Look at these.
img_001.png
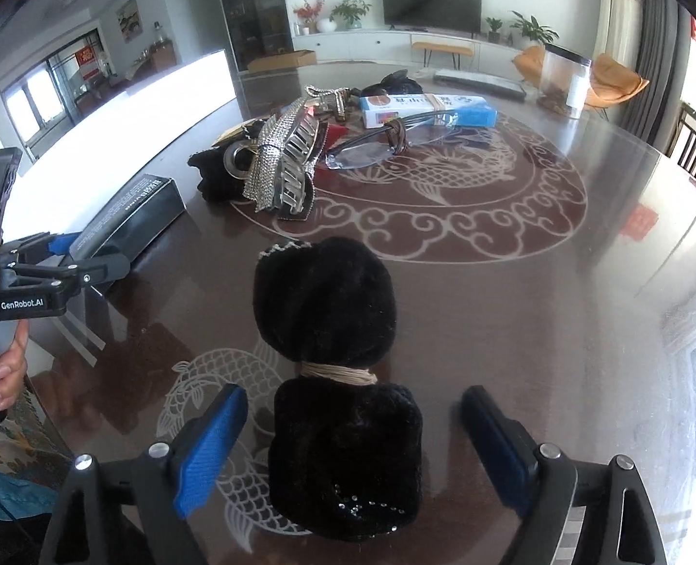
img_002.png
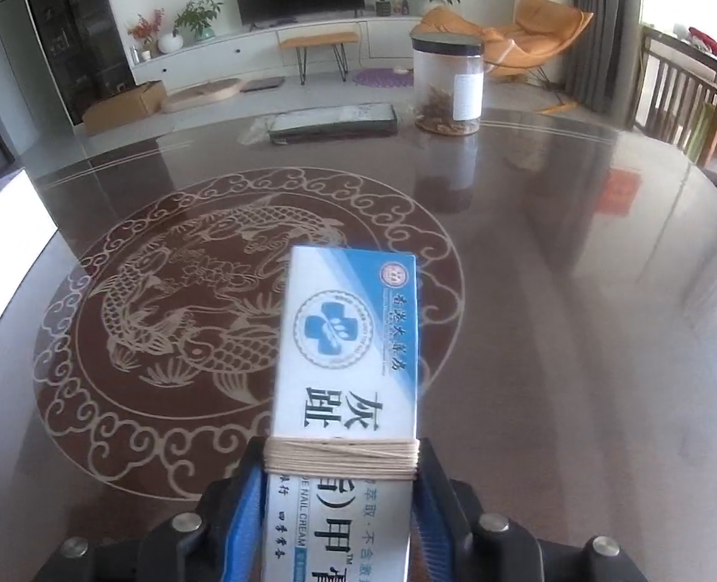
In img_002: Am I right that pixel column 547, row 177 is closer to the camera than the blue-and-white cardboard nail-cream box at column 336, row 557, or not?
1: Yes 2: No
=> 2
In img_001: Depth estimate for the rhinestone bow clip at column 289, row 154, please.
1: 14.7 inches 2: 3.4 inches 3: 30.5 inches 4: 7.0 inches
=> 4
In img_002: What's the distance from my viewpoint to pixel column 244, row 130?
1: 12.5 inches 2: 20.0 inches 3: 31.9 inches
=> 2
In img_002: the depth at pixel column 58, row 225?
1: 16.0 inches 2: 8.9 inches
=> 1
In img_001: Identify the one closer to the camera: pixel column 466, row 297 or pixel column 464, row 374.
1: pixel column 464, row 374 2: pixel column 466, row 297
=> 1
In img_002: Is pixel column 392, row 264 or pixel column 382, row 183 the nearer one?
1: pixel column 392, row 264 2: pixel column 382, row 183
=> 1
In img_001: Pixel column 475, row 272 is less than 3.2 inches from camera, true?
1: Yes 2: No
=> 2
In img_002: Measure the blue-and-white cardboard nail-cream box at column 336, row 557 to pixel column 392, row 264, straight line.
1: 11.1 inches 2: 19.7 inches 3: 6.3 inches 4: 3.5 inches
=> 4
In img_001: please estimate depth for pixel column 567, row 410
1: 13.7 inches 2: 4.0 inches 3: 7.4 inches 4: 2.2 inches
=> 2
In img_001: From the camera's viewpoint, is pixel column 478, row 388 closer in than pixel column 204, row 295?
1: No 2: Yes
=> 2
